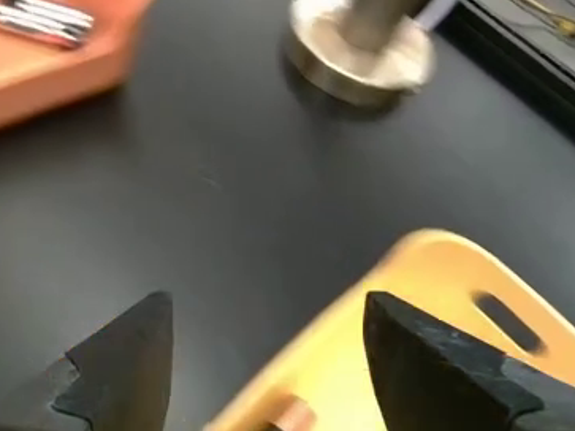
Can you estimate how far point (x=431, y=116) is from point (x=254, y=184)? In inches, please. I'd say 5.9 inches.
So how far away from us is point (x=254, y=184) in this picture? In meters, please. Around 0.278 meters.
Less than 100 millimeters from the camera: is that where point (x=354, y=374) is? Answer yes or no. No.
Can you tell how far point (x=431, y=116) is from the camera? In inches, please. 14.2 inches.
